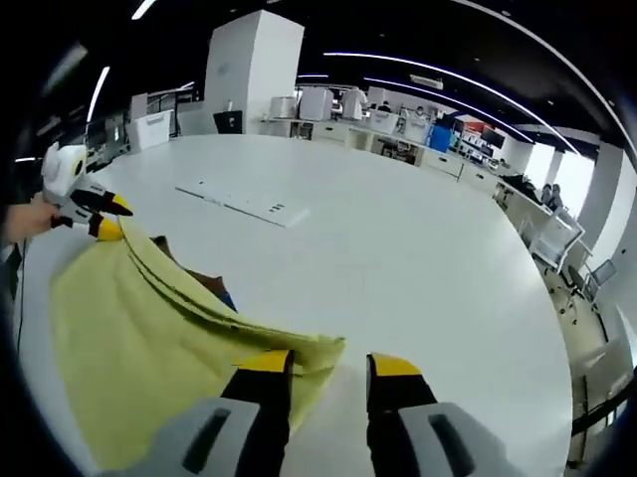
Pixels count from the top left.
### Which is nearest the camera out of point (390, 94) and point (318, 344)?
Point (318, 344)

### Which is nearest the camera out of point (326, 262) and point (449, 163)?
Point (326, 262)

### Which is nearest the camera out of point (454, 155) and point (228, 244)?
Point (228, 244)

